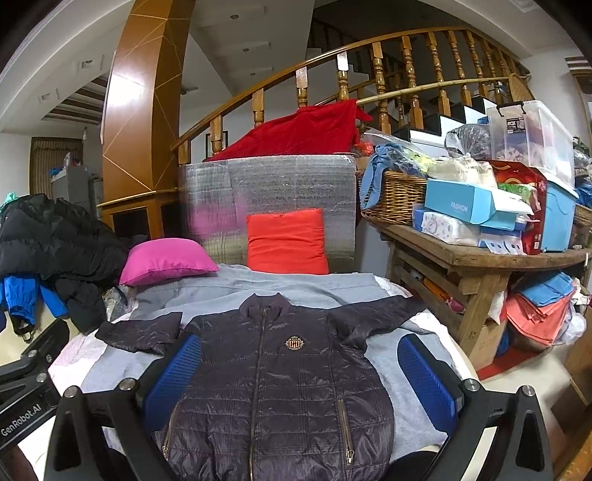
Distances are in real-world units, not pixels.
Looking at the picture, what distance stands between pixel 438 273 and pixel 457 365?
56.0 cm

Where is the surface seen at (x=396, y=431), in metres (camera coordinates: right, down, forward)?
(0.180, 0.331, 0.286)

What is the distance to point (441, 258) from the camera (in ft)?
1.909

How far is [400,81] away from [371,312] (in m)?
3.114

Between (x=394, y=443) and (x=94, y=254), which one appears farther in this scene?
(x=94, y=254)

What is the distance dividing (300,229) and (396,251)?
22.94 inches

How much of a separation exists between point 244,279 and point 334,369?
0.573 m

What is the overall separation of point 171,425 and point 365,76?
4495mm

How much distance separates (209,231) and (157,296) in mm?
569

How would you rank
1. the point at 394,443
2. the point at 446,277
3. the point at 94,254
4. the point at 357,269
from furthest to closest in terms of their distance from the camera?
the point at 357,269 → the point at 446,277 → the point at 94,254 → the point at 394,443

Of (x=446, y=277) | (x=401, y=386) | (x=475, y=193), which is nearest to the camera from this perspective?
(x=401, y=386)

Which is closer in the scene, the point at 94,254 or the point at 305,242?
the point at 94,254

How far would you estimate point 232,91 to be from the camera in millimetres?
3607

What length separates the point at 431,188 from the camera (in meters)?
0.746

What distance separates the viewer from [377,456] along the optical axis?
24.4cm

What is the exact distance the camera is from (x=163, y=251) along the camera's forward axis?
2.633 ft

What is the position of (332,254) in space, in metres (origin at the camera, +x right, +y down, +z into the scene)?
(0.207, 0.079, 1.328)

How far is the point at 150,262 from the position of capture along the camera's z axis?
0.745m

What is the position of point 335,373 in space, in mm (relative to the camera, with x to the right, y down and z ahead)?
(84, 280, 438)

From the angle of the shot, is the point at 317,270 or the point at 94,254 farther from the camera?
the point at 317,270

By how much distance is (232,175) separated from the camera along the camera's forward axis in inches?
47.57

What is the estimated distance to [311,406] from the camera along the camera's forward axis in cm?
35.6

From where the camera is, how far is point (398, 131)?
1330mm
